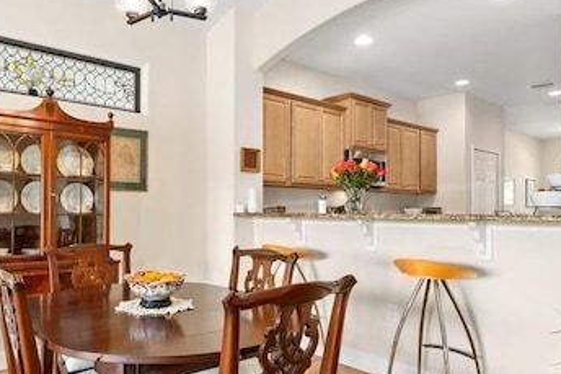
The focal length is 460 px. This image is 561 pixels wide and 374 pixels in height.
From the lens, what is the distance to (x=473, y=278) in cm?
265

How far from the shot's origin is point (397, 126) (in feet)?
20.3

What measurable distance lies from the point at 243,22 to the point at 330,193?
2.29 meters

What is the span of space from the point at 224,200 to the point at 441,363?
212cm

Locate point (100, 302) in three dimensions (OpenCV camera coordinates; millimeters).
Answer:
(-798, 510, 1969)

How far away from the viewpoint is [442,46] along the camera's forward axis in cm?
480

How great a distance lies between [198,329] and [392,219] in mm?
1945

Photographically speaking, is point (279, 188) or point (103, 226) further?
point (279, 188)

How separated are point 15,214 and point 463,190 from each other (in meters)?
5.67

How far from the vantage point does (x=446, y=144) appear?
6790 millimetres

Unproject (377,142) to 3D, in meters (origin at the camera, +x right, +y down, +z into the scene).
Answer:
(1.15, -0.53, 5.77)

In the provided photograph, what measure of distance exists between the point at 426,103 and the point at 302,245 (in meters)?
4.15

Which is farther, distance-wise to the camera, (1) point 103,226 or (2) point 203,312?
(1) point 103,226

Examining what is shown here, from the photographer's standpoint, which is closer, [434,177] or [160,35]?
[160,35]

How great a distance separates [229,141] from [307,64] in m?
1.75

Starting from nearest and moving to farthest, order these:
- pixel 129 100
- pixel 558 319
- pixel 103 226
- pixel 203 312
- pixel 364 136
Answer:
pixel 203 312, pixel 558 319, pixel 103 226, pixel 129 100, pixel 364 136

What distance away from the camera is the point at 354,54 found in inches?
199

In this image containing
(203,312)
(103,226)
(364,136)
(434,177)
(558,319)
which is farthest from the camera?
(434,177)

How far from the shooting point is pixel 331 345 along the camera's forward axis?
1.43 m

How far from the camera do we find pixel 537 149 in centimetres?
998

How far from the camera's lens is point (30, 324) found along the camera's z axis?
1.33 m

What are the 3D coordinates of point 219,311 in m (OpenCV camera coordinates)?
(-0.25, 0.50, 1.86)

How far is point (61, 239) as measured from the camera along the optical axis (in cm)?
311
